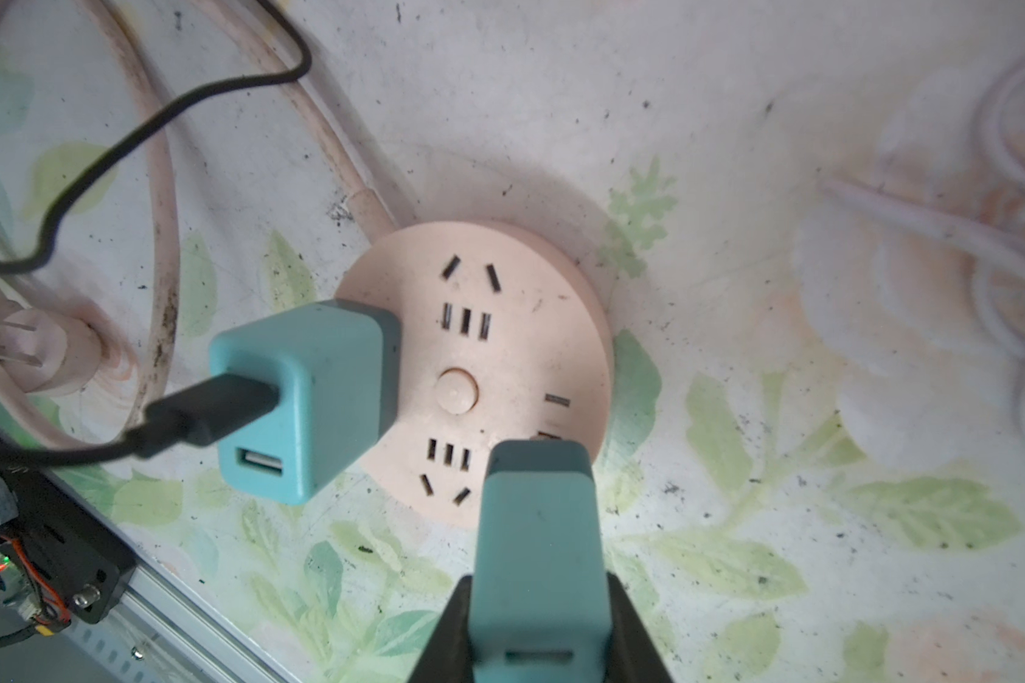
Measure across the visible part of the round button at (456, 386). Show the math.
Actual size ≈ 1.5 cm
Edge pixels: (456, 368), (456, 414)
Size in pixels = 414 - 368 = 46 px
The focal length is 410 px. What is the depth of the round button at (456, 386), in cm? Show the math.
Depth = focal length × actual size / size in pixels = 410 × 1.5 / 46 = 13.4 cm
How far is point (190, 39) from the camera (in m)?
0.148
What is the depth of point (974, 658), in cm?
15.7
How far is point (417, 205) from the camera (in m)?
0.150
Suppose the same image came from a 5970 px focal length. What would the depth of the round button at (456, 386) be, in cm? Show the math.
Depth = focal length × actual size / size in pixels = 5970 × 1.5 / 46 = 194.7 cm
